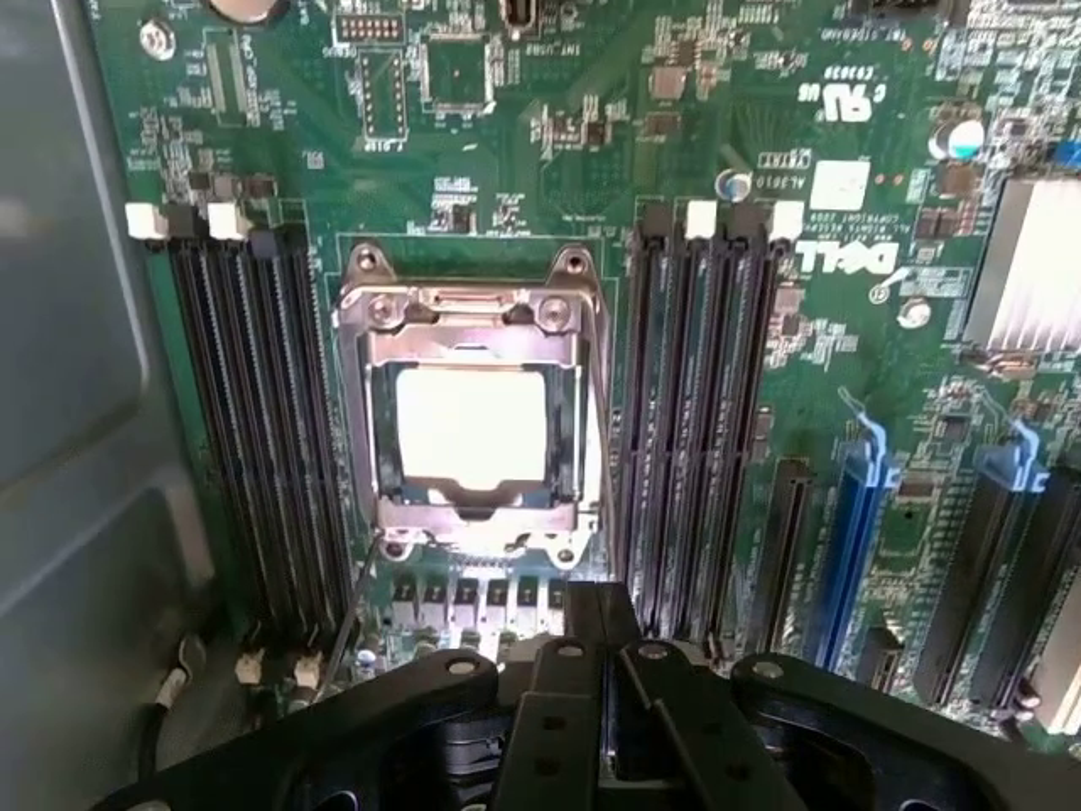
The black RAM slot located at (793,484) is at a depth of 7.5 in.
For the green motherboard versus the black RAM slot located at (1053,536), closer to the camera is the green motherboard.
